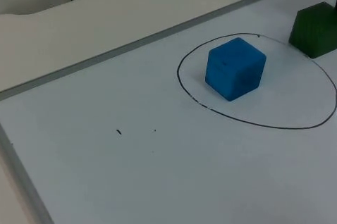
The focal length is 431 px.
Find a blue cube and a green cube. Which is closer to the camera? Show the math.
Blue cube: pixel (234, 68), depth ≈ 51.4 cm
Green cube: pixel (316, 29), depth ≈ 58.1 cm
Compare the depths: 51.4 < 58.1
Answer: blue cube
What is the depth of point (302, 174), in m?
0.47
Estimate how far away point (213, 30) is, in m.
0.66
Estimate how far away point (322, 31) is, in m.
0.58
